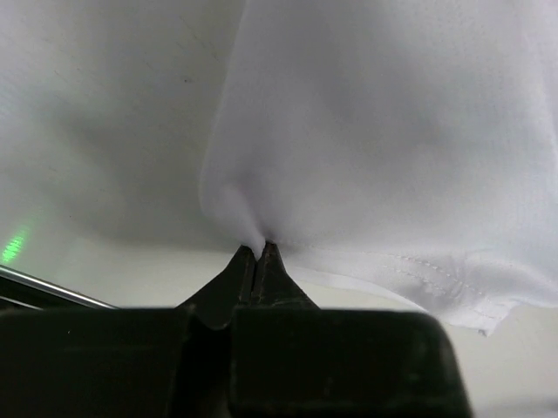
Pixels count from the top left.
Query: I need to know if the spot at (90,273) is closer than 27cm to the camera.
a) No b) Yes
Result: b) Yes
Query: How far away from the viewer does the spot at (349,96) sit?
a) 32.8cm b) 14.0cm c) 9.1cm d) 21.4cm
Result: c) 9.1cm
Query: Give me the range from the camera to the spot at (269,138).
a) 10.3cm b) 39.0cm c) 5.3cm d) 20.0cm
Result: a) 10.3cm
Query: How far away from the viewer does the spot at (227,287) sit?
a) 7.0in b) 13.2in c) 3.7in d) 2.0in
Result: c) 3.7in
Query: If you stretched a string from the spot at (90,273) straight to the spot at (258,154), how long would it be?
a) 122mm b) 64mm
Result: a) 122mm
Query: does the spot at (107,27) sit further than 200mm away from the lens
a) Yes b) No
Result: b) No
